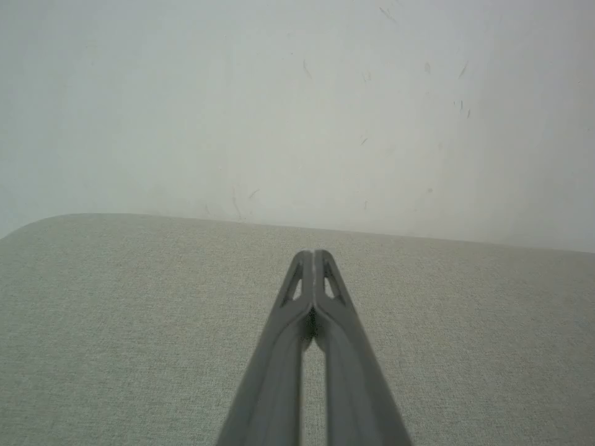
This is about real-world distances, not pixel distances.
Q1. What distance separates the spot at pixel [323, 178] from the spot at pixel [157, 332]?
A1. 408 mm

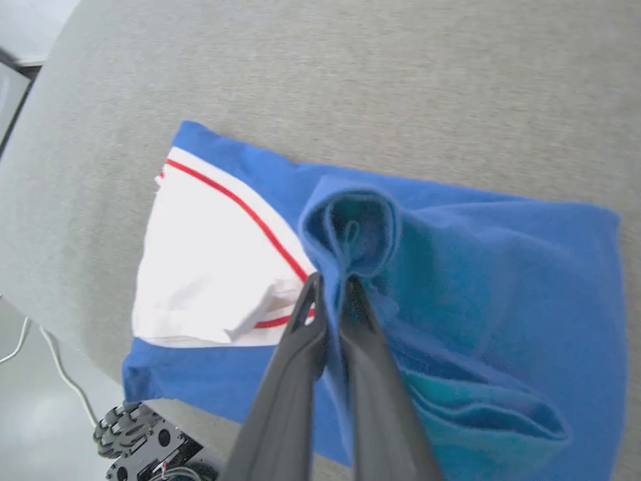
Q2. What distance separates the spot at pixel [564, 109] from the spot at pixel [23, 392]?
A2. 1410 mm

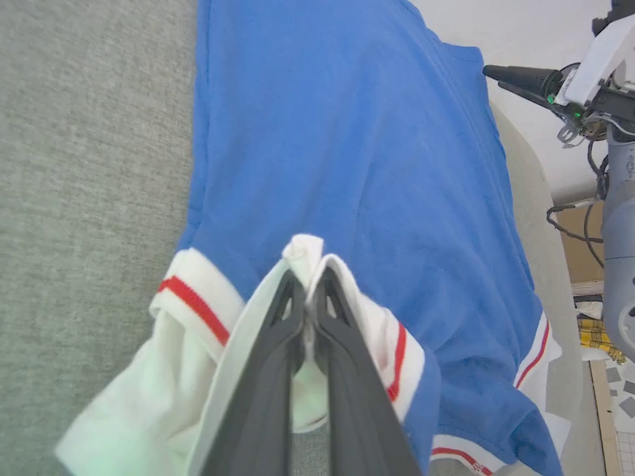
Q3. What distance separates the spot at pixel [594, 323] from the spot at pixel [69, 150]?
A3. 1641 mm

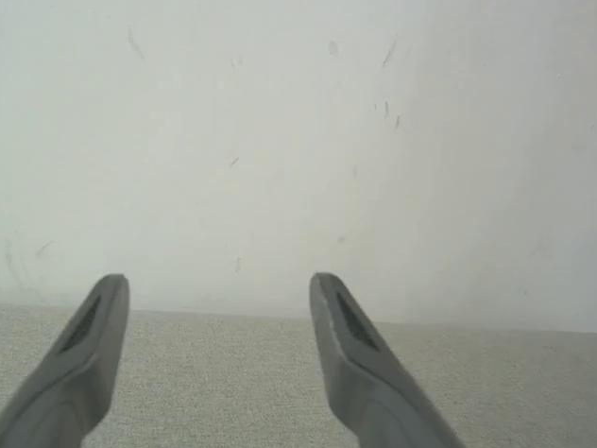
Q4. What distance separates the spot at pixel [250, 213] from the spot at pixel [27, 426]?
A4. 493 mm

